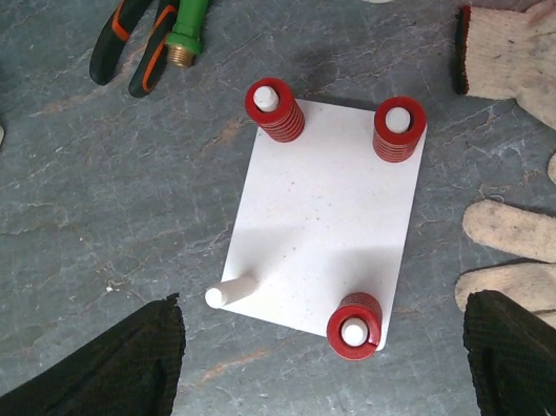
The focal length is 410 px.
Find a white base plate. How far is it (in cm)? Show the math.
Position in the image: (320, 230)
Edge pixels: (299, 329), (348, 109)
Size in pixels = √((348 − 299)² + (329 − 109)²) = 225 px
Physical size ≈ 15.8 cm
Depth = focal length × physical size ÷ size in pixels = 410 × 15.8 ÷ 225 = 28.8 cm
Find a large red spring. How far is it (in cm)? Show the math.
Position in the image: (271, 105)
Edge pixels: (259, 126), (291, 94)
Size in pixels = √((291 − 259)² + (126 − 94)²) = 45 px
Physical size ≈ 2.8 cm
Depth = focal length × physical size ÷ size in pixels = 410 × 2.8 ÷ 45 = 25.5 cm
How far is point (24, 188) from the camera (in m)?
0.34
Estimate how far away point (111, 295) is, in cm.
31.6
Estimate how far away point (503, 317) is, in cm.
7.6
